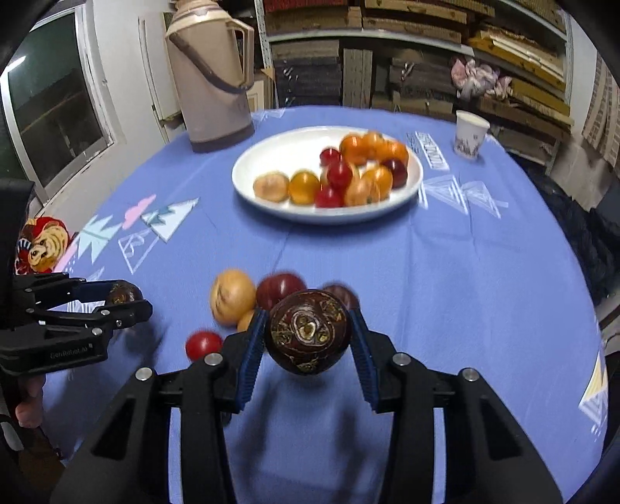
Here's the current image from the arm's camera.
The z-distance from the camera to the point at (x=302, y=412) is 5.6 in.
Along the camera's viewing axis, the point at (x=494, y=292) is 7.2 in out.
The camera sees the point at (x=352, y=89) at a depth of 43.6 in.
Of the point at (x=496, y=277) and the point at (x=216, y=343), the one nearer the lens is the point at (x=216, y=343).
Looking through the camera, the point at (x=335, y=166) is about 9.1 in away.
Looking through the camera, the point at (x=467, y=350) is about 6.1 in away.
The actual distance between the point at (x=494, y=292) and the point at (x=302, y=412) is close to 8.3 in.
